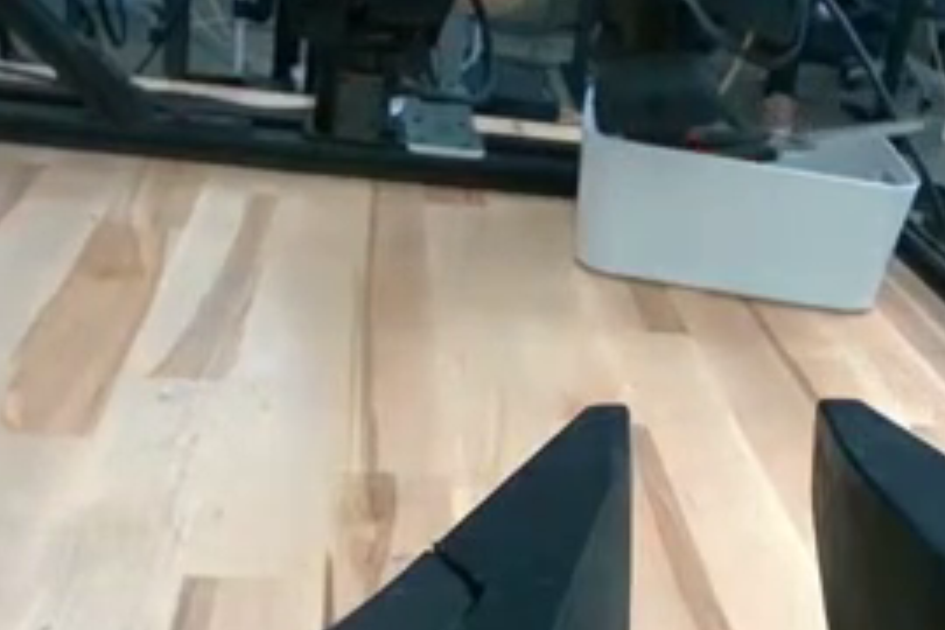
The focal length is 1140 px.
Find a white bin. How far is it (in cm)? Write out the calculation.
Position in the image: (757, 229)
Opposite edges: (579, 190), (902, 229)
Span in the image = sqrt((902 - 579)^2 + (229 - 190)^2) = 325 px
True span: about 18.3 cm
Depth = focal length * true span / span in the image = 1140 * 18.3 / 325 = 64.2 cm
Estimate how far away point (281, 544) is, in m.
0.38
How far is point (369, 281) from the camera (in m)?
0.59
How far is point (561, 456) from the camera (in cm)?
9.1
